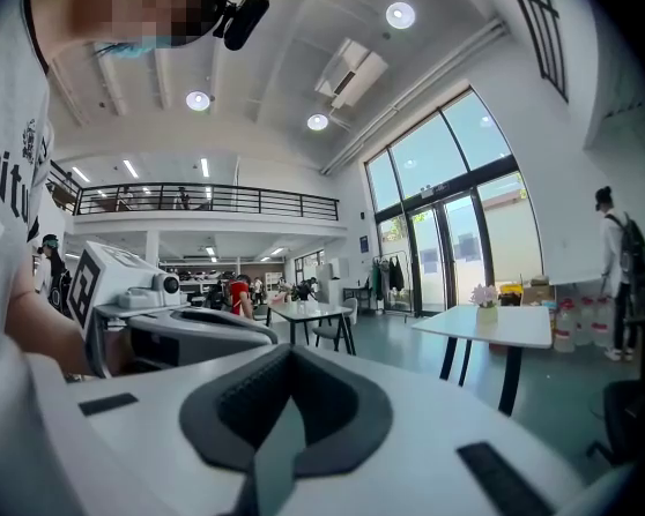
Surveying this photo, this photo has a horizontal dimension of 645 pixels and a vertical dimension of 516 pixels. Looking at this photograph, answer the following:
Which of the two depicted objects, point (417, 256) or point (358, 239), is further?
point (358, 239)

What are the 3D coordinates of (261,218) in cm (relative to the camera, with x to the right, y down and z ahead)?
(-159.9, -106.1, 438.9)

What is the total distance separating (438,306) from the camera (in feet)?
11.537

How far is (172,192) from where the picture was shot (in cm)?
330.5

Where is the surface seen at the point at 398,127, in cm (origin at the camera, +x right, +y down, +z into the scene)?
(196.6, -320.5, 366.7)

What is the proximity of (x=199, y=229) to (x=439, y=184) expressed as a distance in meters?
5.639

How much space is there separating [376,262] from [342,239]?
157.9 cm

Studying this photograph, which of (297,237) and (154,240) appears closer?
(154,240)

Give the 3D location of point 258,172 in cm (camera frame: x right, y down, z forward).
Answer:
(-187.3, -261.1, 472.0)

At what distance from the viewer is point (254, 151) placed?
4.542 metres

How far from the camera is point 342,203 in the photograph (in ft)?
18.770

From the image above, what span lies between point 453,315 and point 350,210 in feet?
15.716

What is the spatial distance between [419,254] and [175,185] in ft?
20.513

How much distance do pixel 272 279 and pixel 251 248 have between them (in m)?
1.407

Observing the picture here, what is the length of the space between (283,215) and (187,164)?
348.7cm

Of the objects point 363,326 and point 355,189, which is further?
point 355,189

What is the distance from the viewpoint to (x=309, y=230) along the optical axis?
5.099 m

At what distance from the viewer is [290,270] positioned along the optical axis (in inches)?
251.75

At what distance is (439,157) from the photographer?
329.7 cm

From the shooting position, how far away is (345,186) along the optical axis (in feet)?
18.367

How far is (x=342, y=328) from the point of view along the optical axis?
175.4cm
